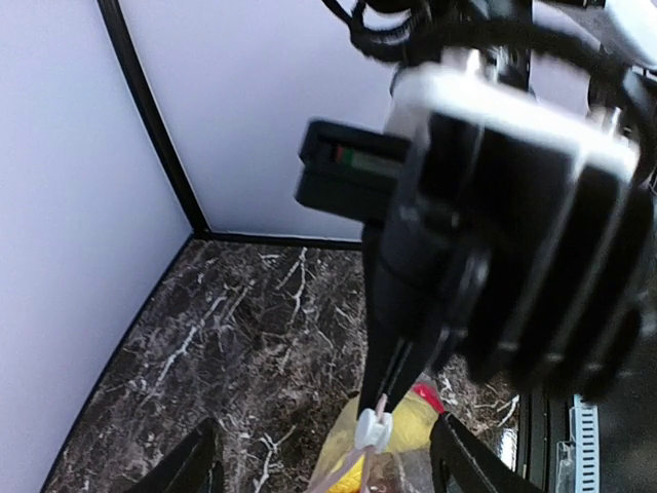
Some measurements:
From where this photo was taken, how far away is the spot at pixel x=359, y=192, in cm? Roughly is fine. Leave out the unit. 10
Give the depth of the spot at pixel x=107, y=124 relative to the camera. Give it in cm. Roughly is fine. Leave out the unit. 57
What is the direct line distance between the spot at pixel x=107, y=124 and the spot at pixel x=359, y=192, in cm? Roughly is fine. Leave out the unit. 67
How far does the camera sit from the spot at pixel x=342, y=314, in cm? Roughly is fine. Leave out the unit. 59
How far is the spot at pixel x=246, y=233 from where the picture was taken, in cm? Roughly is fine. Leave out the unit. 86
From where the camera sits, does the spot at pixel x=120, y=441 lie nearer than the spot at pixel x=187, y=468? No
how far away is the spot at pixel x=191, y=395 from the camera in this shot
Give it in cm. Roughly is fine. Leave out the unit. 51
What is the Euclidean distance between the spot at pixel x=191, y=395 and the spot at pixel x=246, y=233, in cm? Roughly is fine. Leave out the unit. 44
